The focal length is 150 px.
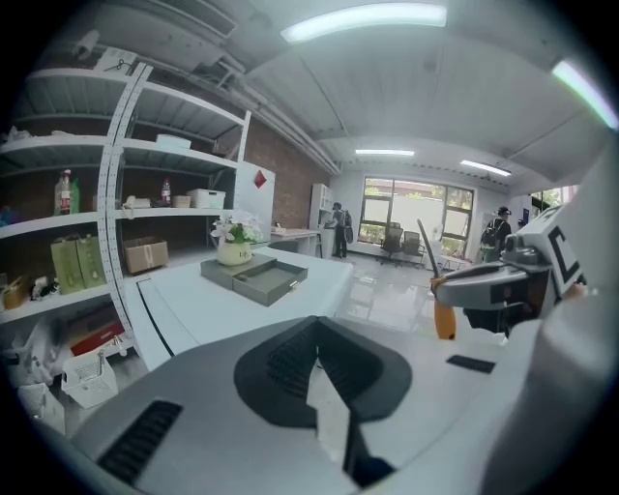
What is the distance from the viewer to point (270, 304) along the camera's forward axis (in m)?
0.356

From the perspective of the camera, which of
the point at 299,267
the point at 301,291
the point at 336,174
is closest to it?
the point at 301,291

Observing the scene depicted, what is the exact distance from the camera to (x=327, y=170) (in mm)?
4207

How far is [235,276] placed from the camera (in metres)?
0.403

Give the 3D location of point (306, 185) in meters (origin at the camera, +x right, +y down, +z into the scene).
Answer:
(-0.137, -1.516, 3.411)

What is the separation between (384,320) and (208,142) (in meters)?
2.947

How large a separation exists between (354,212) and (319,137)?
2568 millimetres

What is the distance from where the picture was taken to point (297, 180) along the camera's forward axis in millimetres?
3064

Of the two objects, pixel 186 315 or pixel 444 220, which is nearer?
pixel 186 315

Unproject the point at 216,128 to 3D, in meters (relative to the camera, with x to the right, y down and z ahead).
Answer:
(-0.937, -1.170, 1.043)

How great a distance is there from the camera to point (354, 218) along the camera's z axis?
4651 mm

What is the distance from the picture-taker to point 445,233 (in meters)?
3.522

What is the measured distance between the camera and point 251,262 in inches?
20.27

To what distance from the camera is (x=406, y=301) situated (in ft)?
6.441

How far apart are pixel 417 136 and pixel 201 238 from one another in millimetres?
3721

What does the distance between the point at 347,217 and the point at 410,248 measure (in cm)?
199.4

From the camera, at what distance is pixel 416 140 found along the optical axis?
7.599 ft

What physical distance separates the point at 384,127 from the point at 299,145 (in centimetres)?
171.0

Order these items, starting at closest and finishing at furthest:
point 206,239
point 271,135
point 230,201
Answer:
1. point 230,201
2. point 206,239
3. point 271,135

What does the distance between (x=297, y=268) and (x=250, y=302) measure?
24.1 centimetres

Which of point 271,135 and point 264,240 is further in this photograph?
point 271,135

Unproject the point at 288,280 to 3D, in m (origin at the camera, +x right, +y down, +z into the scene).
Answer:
(-0.069, 0.103, 0.432)

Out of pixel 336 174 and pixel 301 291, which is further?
pixel 336 174
